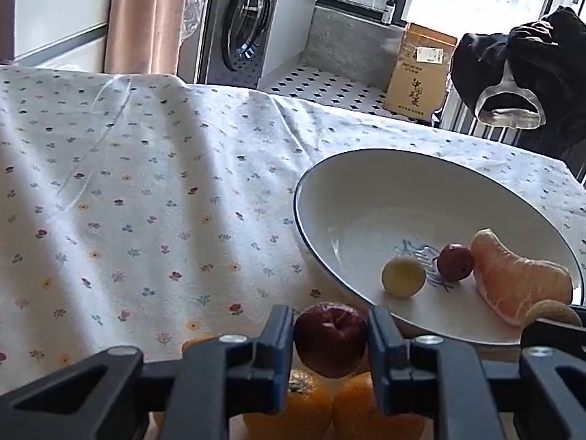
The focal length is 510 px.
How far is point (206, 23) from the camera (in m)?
1.607
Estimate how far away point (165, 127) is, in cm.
43.6
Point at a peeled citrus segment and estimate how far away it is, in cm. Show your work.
Location: (511, 282)
Opposite edges: (498, 316), (527, 258)
Size in the image = sqrt((527 - 498)**2 + (316 - 258)**2) = 65 px
Physical size ~ 4.1 cm
Distance from the camera = focal length * physical size / size in the image = 510 * 4.1 / 65 = 32.2 cm
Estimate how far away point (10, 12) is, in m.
0.776
